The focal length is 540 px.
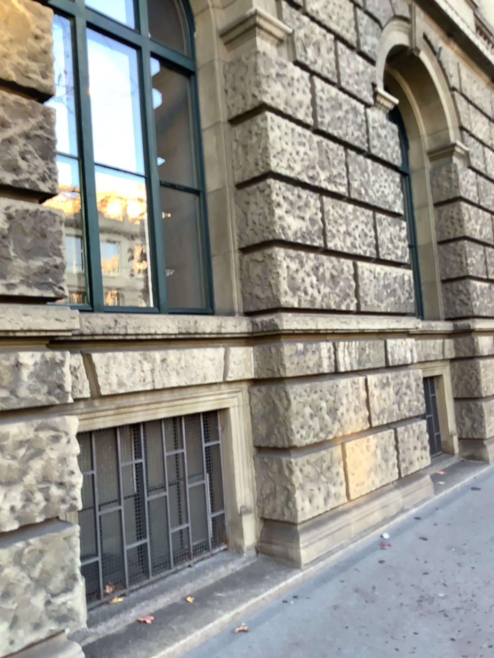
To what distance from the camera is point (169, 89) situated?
4566 millimetres

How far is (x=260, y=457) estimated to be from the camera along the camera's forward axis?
3.99 meters

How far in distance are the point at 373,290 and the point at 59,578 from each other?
346 centimetres

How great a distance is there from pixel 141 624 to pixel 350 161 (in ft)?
12.9

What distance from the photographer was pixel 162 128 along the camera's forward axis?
4734mm

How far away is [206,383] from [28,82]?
2.10 m

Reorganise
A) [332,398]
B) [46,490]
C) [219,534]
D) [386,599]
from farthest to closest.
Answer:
[332,398] → [219,534] → [386,599] → [46,490]

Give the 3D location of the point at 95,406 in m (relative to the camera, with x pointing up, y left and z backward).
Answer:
(-0.47, 0.84, -3.02)

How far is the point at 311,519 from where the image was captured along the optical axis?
406 centimetres

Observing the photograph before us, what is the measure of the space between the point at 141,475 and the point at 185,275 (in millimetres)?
1972

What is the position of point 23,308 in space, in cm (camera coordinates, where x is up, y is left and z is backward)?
(6, 101, -246)

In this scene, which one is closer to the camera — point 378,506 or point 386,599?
point 386,599

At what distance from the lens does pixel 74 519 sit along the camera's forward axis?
99.7 inches

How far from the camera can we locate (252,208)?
4059mm

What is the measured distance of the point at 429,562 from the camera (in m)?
3.78

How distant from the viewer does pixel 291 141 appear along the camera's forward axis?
4.25 m

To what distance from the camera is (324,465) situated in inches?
163

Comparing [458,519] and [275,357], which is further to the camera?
[458,519]

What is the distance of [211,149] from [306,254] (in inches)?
43.9

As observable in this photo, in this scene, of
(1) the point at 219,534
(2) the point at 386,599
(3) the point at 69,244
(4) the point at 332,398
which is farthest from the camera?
(4) the point at 332,398

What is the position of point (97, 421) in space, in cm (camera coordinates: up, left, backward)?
(-56, 83, -302)

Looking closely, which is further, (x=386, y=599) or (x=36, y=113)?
(x=386, y=599)

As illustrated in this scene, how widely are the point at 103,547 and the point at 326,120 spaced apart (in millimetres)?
3722
